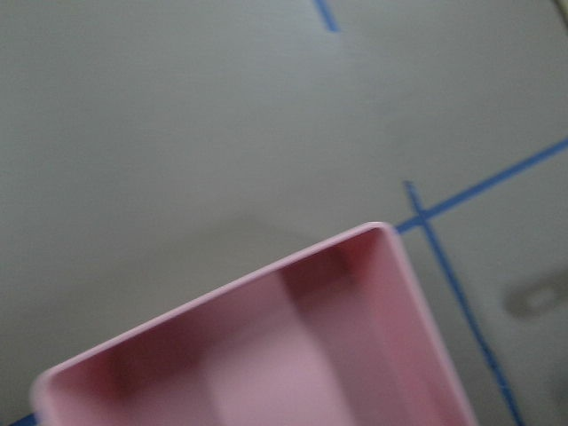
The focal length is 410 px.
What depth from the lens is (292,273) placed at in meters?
0.365

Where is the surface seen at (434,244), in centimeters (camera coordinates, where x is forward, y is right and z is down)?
(39.0, 14.2, 2.7)

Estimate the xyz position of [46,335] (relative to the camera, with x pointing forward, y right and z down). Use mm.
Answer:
(333, -192, 97)

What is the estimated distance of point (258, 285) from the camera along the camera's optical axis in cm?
36.0

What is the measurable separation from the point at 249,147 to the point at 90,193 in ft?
0.467

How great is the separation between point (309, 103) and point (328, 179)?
74mm

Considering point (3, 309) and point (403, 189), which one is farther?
point (403, 189)

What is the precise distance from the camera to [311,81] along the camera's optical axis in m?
0.390

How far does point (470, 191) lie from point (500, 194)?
1.23 inches

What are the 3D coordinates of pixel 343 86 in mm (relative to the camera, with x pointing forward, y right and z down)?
(394, 56, -123)

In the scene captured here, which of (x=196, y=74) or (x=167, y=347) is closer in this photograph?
(x=167, y=347)

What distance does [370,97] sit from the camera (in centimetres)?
39.7

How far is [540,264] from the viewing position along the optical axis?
40.4cm

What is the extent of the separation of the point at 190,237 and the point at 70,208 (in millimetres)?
102

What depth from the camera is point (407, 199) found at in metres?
0.391

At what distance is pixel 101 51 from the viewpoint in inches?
14.39

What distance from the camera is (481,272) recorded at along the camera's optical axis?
394mm

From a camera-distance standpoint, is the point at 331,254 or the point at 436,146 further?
the point at 436,146

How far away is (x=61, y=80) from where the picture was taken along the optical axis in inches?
14.07

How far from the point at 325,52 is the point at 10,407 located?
40.6 cm

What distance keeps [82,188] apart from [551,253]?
0.444 meters
